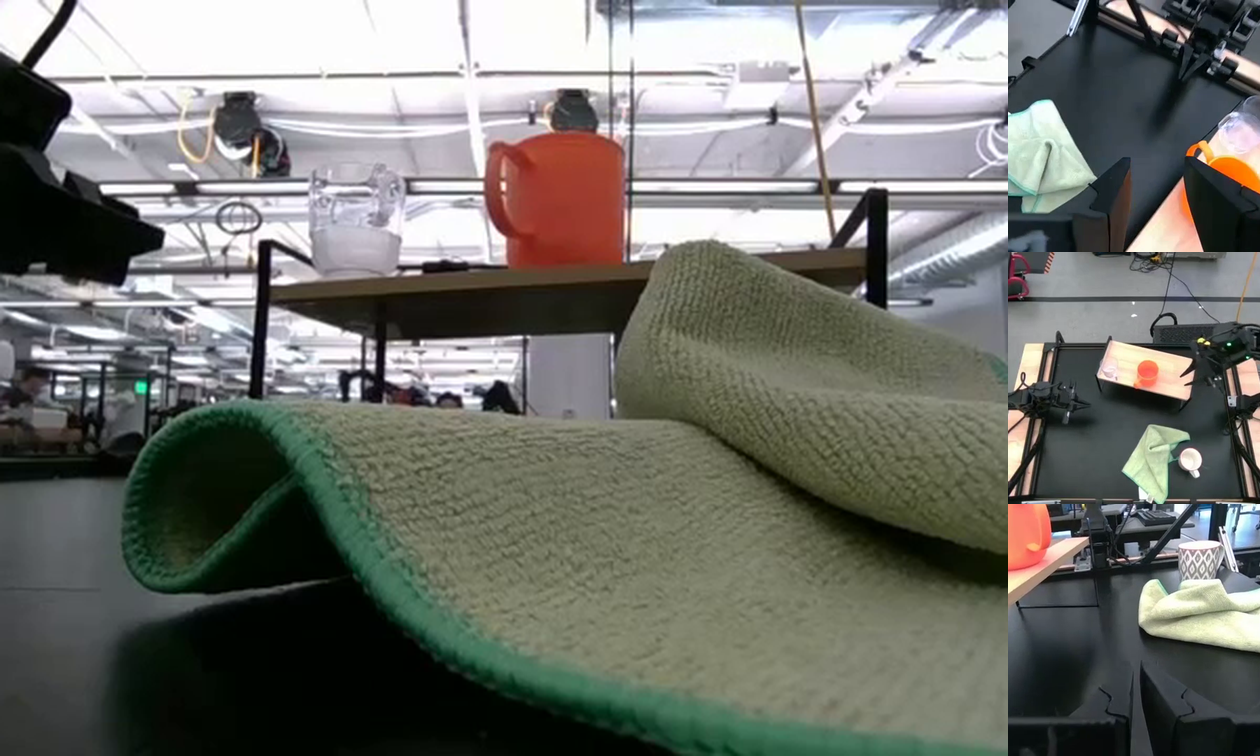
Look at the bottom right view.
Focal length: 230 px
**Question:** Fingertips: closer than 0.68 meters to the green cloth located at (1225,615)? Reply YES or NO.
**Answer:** YES

